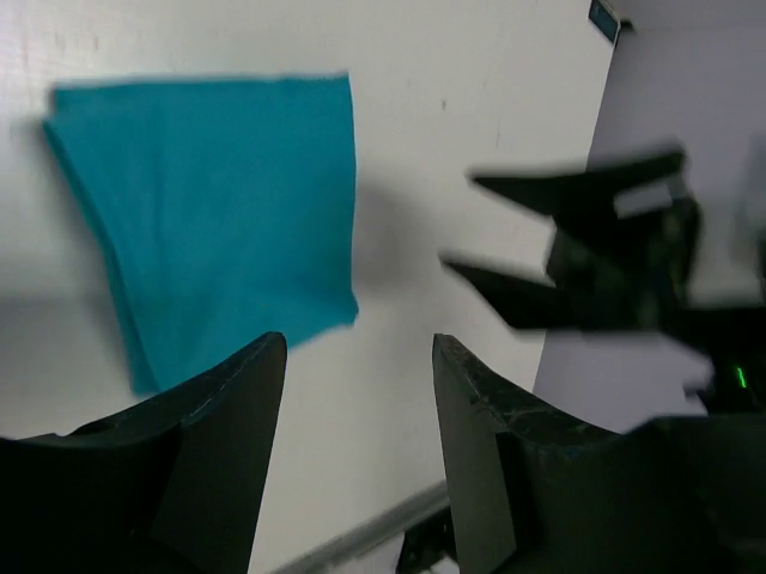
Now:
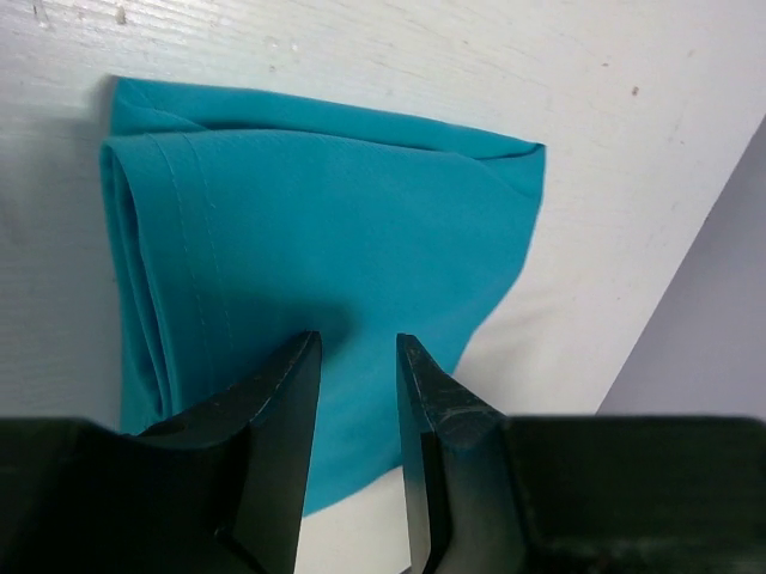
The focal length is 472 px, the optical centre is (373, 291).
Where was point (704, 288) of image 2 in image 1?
hidden
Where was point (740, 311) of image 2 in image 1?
hidden
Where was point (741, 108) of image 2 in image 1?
[559, 129]
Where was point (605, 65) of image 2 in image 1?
[409, 86]
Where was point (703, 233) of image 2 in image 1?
hidden
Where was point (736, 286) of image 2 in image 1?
hidden
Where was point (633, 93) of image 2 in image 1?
[443, 107]
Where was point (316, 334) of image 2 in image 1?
on the gripper
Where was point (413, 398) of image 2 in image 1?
on the gripper
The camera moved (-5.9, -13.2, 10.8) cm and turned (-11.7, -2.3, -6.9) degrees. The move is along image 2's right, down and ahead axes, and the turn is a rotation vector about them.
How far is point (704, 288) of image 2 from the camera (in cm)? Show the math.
Match in image 1: hidden, so can't triangulate
Depth ≈ 67.5 cm
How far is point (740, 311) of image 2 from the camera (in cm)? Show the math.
Match in image 1: hidden, so can't triangulate
Depth ≈ 64.9 cm
